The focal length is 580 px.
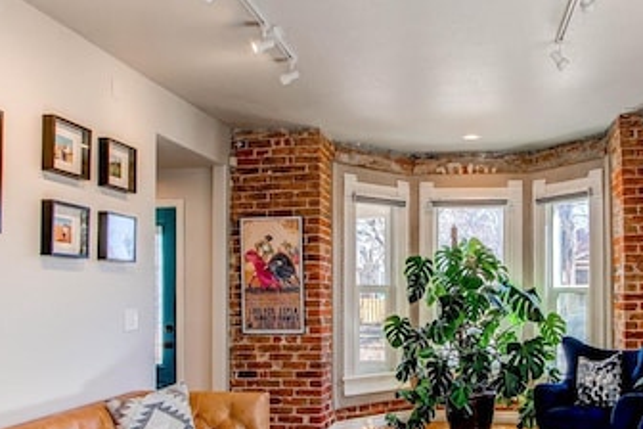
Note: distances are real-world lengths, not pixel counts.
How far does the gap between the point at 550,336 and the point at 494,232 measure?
4.21ft

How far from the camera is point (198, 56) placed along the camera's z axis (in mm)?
3454

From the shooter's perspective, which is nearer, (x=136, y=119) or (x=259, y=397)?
(x=259, y=397)

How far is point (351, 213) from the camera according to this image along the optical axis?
17.1 feet

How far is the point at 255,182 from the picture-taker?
4.89m

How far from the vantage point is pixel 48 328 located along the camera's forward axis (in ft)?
9.49

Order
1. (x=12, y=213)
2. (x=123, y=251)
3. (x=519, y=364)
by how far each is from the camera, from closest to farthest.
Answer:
(x=12, y=213) < (x=123, y=251) < (x=519, y=364)

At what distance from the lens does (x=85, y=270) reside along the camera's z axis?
10.4 ft

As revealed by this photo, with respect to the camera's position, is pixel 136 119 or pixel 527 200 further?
pixel 527 200

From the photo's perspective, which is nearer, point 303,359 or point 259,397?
point 259,397

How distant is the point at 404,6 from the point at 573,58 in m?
1.09

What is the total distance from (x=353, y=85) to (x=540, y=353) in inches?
95.6

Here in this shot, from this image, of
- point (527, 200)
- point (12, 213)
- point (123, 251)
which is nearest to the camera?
point (12, 213)

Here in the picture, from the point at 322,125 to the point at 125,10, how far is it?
199cm

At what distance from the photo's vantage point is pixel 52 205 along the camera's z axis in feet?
9.64

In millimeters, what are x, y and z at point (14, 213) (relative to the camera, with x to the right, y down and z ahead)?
(-1287, 18, 2781)

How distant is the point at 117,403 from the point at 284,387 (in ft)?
6.18

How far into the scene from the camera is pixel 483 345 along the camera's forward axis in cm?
434

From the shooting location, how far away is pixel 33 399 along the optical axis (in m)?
2.75

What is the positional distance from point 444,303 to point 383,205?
127 centimetres

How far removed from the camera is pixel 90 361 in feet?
10.3

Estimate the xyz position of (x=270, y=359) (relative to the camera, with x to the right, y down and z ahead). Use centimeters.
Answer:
(-39, 117, 468)

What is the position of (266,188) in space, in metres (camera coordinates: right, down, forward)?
(-0.40, -0.19, 4.85)
